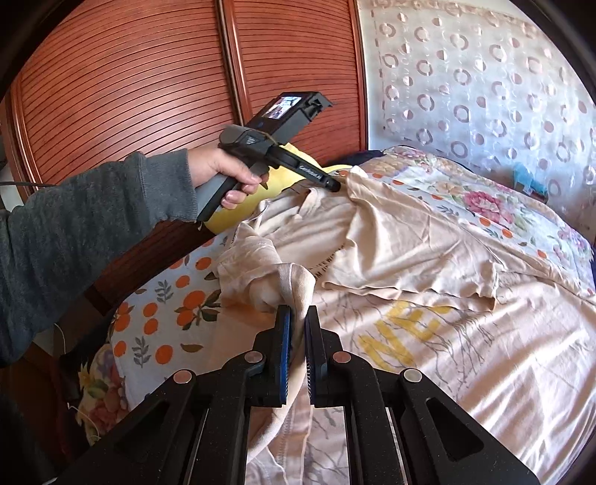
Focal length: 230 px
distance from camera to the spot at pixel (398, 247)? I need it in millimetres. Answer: Approx. 234 millimetres.
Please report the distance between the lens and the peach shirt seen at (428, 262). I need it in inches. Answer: Approx. 8.4 inches.
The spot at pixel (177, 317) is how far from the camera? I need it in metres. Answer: Approx. 0.206 metres.
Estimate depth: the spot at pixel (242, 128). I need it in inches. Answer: Approx. 8.6 inches.
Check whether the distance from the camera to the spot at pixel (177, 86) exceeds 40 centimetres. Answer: Yes.
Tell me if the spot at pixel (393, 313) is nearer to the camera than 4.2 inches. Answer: No.
